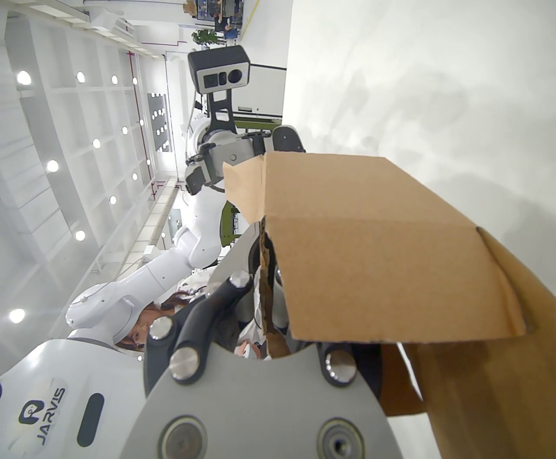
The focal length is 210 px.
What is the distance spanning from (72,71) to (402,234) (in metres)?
5.956

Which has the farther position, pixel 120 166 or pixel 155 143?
pixel 155 143

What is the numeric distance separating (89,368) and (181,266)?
254 millimetres

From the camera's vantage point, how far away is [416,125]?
187 millimetres

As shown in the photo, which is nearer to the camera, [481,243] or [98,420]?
[481,243]

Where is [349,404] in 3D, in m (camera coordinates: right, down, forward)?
(0.018, 0.043, 0.044)

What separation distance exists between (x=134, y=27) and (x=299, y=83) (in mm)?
6290

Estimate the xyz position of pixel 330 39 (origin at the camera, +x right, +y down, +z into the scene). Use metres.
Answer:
(0.089, -0.279, 0.310)

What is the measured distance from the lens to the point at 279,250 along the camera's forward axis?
0.063 metres

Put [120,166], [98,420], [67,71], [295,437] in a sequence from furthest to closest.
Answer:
[120,166], [67,71], [98,420], [295,437]

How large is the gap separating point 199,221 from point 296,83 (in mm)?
375

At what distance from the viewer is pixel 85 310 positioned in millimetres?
425

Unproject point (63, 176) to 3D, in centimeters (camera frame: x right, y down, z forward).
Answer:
(-408.0, -77.7, 372.5)

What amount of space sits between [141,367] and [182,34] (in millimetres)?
6076

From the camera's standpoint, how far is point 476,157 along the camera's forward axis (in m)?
0.139

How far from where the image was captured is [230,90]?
27.2 centimetres

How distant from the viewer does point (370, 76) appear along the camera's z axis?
23.9cm

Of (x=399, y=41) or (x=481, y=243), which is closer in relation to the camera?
(x=481, y=243)

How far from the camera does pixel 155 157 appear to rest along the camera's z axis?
5981 millimetres

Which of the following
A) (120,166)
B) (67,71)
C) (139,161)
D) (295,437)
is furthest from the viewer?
(139,161)

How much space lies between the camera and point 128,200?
543.7 centimetres

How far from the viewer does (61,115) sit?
3.512 m

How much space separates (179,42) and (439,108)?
622.4 centimetres
